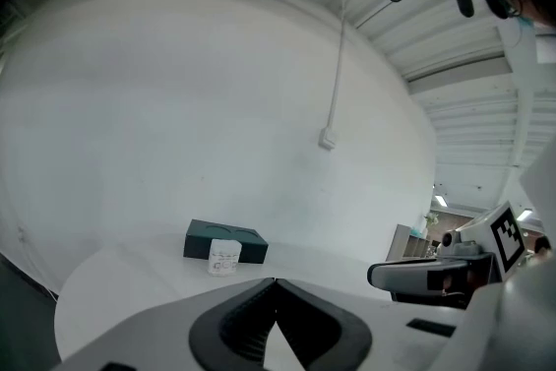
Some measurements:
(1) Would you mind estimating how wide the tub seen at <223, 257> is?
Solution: 6.9 cm
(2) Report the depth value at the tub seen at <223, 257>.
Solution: 32.0 cm
